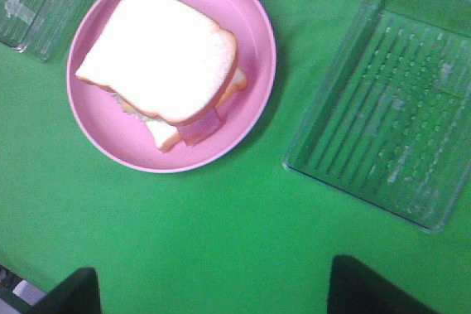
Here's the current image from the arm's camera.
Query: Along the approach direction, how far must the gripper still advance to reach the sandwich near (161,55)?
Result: 11.6 inches ahead.
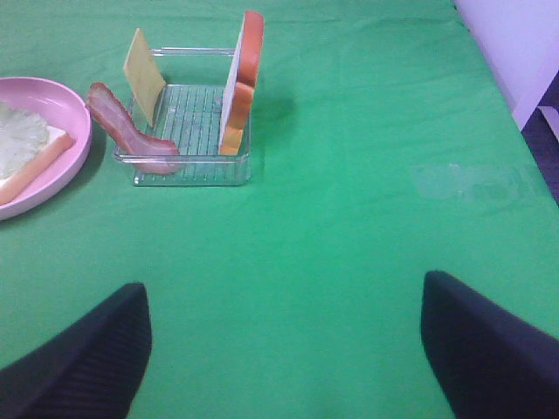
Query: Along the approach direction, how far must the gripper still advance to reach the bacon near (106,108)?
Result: 12.9 inches ahead.
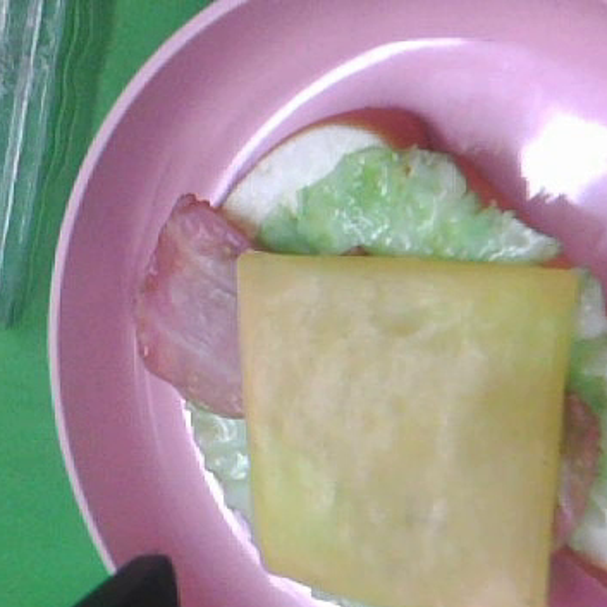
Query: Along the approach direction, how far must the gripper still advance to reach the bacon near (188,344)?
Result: 4.4 inches ahead.
